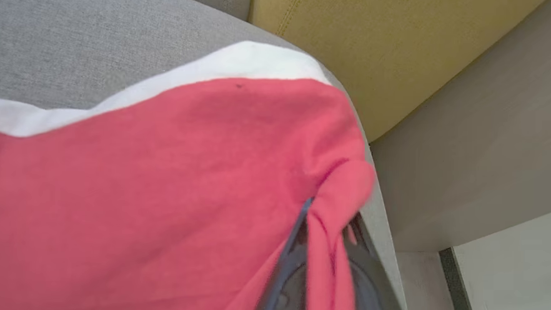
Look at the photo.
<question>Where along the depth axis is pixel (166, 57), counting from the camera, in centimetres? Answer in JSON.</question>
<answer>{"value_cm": 23.2}</answer>
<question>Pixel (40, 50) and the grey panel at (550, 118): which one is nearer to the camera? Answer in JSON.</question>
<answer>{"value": "pixel (40, 50)"}</answer>
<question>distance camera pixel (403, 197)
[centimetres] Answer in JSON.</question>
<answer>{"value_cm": 54.4}</answer>
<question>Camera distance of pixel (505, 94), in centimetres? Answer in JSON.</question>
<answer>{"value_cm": 39.2}</answer>
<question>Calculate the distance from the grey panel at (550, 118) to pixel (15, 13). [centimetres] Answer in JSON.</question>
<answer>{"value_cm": 50.9}</answer>
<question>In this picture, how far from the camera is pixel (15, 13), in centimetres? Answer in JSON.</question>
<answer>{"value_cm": 20.1}</answer>
